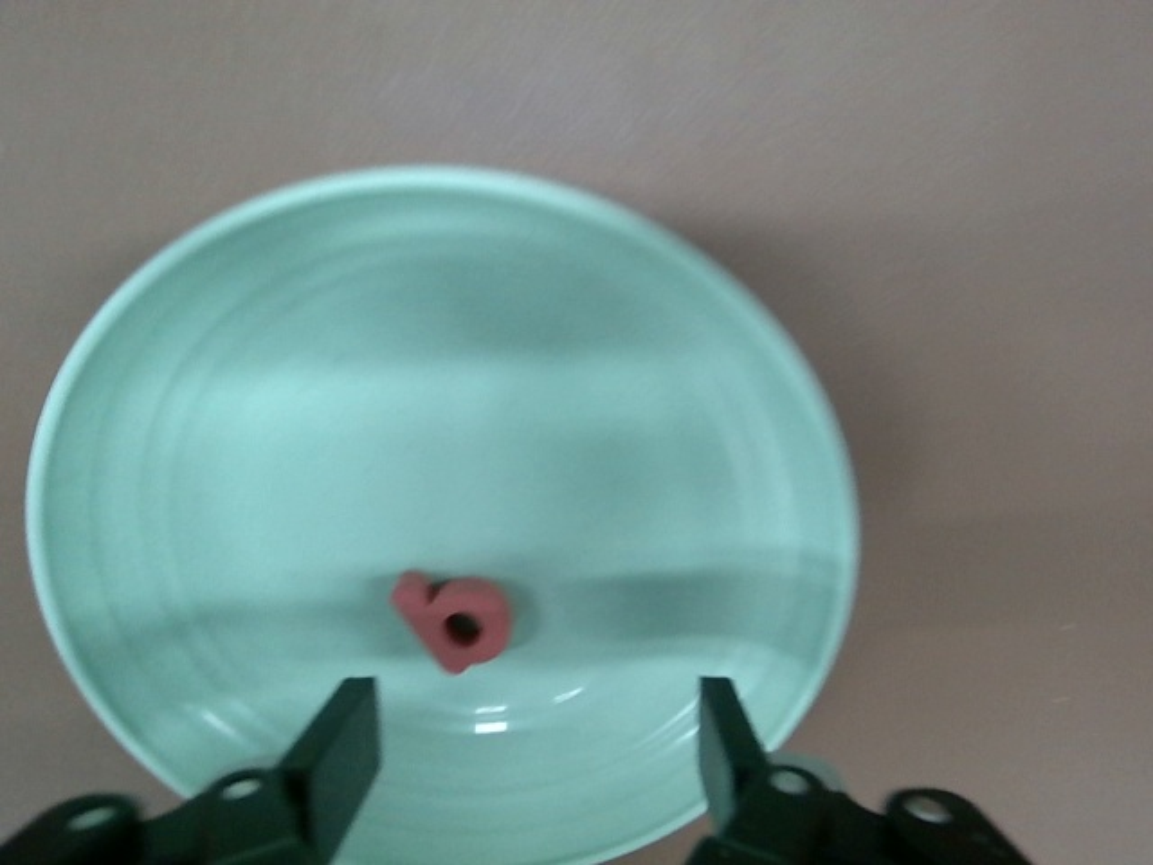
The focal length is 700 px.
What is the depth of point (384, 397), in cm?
17.5
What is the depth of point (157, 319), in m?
0.153
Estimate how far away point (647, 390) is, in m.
0.176
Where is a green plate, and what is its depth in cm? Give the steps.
Position in the image: (442, 370)
Edge pixels: (27, 516), (854, 516)
Size in the image = 854 - 27 = 827 px
Real size ~ 19.3 cm
Distance = focal length * real size / size in the image = 700 * 19.3 / 827 = 16.3 cm
